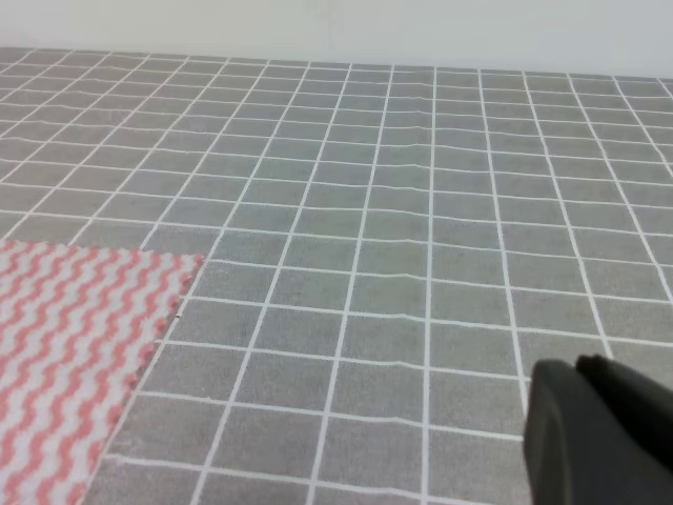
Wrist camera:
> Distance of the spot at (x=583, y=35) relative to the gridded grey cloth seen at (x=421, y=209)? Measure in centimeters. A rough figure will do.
The distance of the gridded grey cloth seen at (x=421, y=209) from the spot at (x=583, y=35) is about 35 cm.
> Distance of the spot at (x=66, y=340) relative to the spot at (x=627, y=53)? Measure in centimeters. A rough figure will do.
The distance of the spot at (x=627, y=53) from the spot at (x=66, y=340) is about 62 cm.
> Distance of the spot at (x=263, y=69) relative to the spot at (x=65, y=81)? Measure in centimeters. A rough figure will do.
The distance of the spot at (x=65, y=81) from the spot at (x=263, y=69) is about 21 cm.
